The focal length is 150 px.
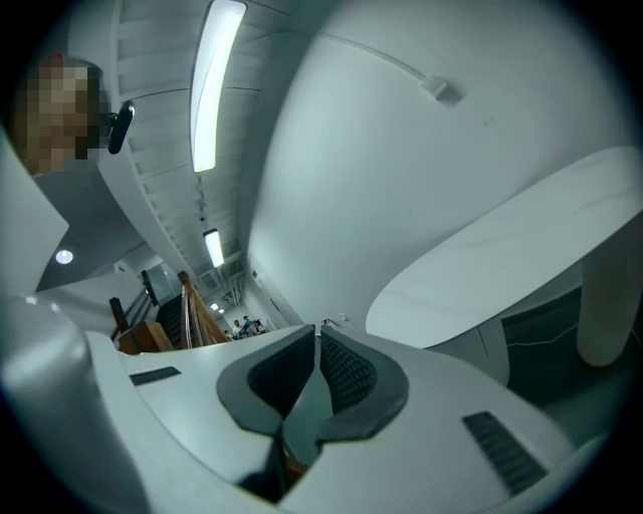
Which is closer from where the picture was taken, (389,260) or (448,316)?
(448,316)

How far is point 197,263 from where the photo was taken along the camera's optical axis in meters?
2.472

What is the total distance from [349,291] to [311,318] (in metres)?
1.229

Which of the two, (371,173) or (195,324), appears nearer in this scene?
(371,173)

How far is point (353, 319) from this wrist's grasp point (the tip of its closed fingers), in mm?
1641

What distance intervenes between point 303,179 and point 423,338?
1194 mm

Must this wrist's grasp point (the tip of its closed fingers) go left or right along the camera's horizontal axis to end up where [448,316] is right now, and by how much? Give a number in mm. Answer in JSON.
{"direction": "right", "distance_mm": 312}

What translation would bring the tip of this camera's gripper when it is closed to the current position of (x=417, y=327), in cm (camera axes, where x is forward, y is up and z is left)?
(23.6, -14.6, -26.1)

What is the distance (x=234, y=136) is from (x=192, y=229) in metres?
1.425

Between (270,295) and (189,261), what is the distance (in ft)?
5.830

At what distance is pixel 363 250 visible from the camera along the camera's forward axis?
1062 mm

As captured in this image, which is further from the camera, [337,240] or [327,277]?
[327,277]

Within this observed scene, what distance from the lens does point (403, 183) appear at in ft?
2.247

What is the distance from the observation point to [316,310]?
203.1cm

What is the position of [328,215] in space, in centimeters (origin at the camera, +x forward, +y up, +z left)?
(112.6, 28.8, -4.2)

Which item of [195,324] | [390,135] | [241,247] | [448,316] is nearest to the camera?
[448,316]

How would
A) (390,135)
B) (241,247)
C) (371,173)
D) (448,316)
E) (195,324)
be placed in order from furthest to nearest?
(241,247) > (195,324) > (371,173) > (390,135) > (448,316)

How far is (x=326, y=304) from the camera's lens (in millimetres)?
1790

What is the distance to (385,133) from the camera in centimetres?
61.1

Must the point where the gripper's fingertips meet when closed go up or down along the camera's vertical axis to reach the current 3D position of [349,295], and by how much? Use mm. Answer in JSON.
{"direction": "down", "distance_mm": 353}

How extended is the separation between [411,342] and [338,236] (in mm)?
922

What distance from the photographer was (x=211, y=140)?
2.604 ft

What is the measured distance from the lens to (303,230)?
139.7 cm

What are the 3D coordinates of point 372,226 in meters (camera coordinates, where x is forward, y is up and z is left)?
(0.928, 0.171, -0.315)

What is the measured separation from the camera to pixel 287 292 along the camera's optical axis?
2.410 m

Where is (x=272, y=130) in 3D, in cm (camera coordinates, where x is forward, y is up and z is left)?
(105.2, 105.6, 42.5)

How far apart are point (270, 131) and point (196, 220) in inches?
61.22
